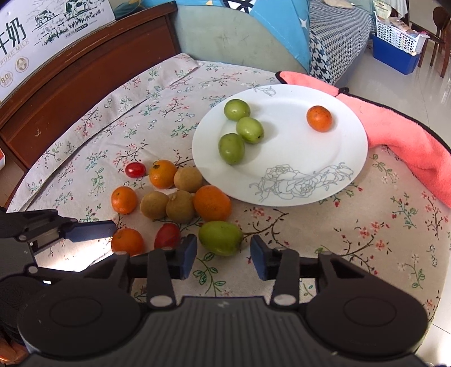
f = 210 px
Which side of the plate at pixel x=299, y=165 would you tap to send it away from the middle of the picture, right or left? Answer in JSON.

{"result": "left"}

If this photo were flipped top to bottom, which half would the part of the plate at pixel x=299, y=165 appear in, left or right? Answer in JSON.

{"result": "right"}

